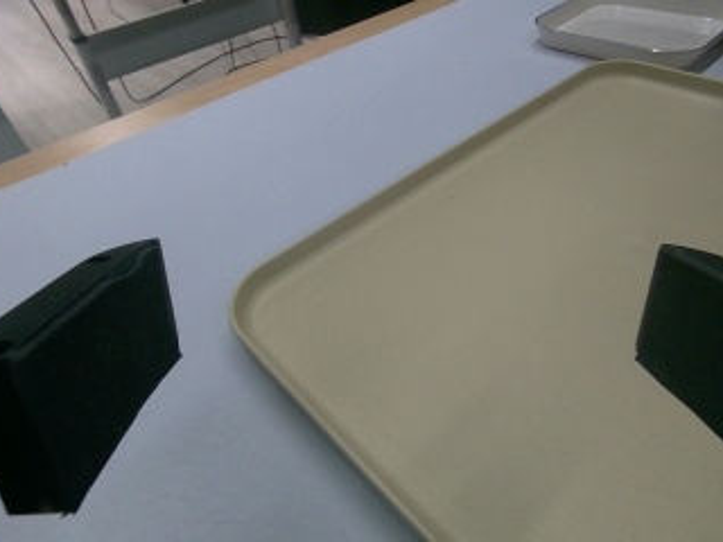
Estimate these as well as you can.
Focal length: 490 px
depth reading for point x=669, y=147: 12.5 inches
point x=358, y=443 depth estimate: 7.7 inches
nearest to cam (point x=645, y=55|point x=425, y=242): point x=425, y=242
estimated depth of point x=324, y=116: 15.9 inches
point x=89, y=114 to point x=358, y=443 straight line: 91.7 inches
